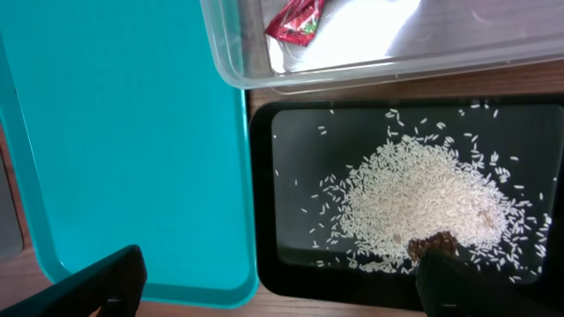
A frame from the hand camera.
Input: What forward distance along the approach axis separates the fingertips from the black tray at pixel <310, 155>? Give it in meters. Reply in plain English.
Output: The gripper's remaining advance to be level with the black tray at pixel <310, 155> is 0.182 m.
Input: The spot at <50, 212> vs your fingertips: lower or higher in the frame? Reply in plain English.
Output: In the frame, the spot at <50, 212> appears higher than the fingertips.
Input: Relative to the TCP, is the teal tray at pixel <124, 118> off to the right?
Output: nope
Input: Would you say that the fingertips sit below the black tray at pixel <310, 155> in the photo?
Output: Yep.
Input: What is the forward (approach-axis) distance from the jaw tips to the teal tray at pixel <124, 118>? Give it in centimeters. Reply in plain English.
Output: Looking down the gripper's axis, the fingertips are behind the teal tray at pixel <124, 118> by 23.0 cm.
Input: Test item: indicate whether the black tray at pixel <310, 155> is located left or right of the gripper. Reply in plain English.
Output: In this image, the black tray at pixel <310, 155> sits on the gripper's right.
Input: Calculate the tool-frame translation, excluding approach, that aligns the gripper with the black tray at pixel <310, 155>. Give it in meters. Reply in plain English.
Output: The in-plane displacement from the gripper axis to the black tray at pixel <310, 155> amounts to 0.029 m right and 0.043 m down.
